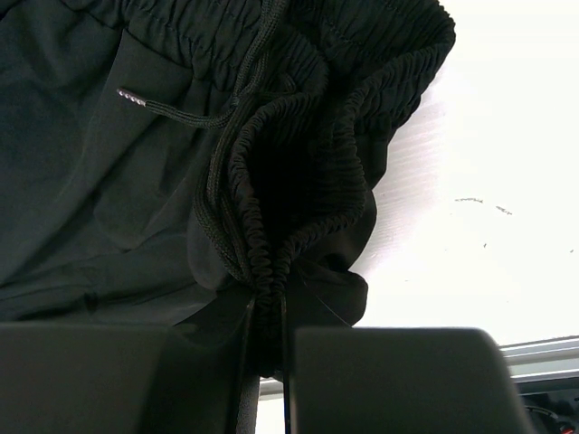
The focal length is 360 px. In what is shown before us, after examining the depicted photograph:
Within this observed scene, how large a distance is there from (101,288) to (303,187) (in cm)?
18.4

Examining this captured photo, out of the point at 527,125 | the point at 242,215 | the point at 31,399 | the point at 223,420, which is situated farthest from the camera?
the point at 527,125

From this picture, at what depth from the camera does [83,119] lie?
0.588ft

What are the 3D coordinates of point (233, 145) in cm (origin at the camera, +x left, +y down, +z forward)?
(2.1, -2.9, 13.4)

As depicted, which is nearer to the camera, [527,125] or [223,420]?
[223,420]

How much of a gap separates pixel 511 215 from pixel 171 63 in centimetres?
19.9

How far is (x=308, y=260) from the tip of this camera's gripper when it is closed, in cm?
1.5

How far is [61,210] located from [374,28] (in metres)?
0.189

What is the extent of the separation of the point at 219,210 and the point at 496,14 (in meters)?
0.140

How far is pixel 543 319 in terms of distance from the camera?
0.250 metres

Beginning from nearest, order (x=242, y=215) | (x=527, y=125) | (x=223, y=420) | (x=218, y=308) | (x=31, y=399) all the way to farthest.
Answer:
(x=31, y=399) < (x=223, y=420) < (x=218, y=308) < (x=242, y=215) < (x=527, y=125)

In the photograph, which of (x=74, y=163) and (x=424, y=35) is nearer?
(x=424, y=35)

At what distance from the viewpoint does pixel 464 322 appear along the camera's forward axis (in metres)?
0.260

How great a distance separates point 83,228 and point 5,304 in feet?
0.403

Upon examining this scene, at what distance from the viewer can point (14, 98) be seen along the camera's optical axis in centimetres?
17.0

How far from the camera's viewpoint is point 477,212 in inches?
8.01

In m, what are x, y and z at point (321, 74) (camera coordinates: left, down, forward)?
(-0.014, -0.065, 0.154)

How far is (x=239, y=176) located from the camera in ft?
0.415

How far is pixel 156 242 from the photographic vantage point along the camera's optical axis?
0.721ft

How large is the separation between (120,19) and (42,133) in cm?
7.5

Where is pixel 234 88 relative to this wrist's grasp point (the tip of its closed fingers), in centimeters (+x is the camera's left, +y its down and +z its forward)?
(1.9, -7.7, 1.1)

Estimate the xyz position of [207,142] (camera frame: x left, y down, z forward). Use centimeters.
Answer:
(4.0, -3.9, 17.4)

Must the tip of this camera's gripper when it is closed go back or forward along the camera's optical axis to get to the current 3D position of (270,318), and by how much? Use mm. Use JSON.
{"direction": "back", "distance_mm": 46}

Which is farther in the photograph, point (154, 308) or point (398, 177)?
point (154, 308)

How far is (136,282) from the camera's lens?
242 millimetres

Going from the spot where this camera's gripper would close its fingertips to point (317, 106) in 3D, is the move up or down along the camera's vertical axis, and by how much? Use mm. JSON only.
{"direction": "up", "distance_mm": 68}

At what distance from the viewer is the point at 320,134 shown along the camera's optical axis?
15.4 cm
